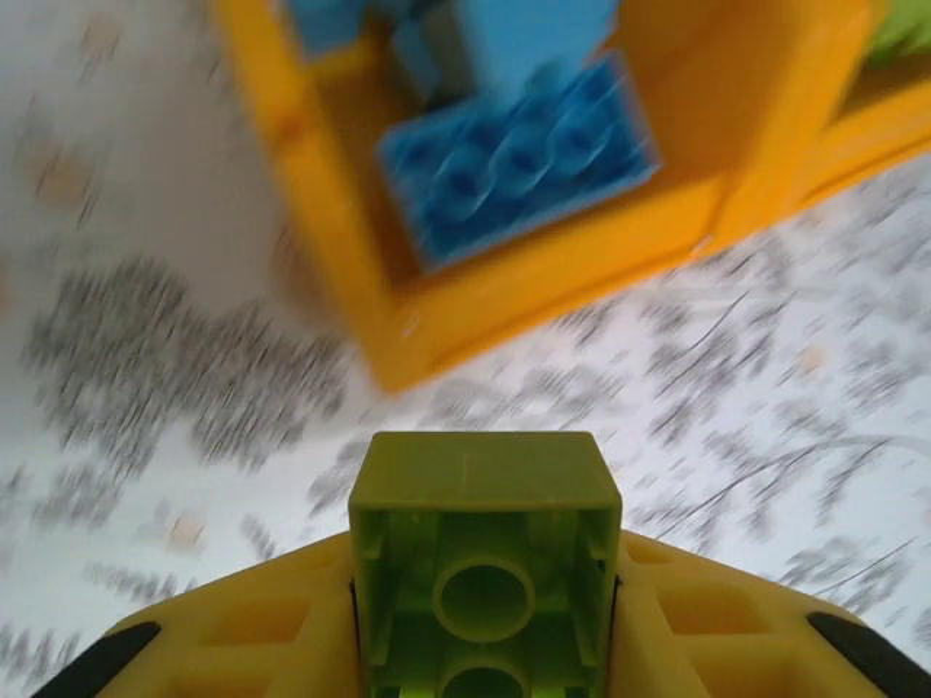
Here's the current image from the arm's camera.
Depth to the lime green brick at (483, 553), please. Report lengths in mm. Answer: 70 millimeters
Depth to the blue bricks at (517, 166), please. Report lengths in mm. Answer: 137 millimeters
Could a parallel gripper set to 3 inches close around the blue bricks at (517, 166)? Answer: Yes
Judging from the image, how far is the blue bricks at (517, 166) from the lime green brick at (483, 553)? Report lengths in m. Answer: 0.097 meters
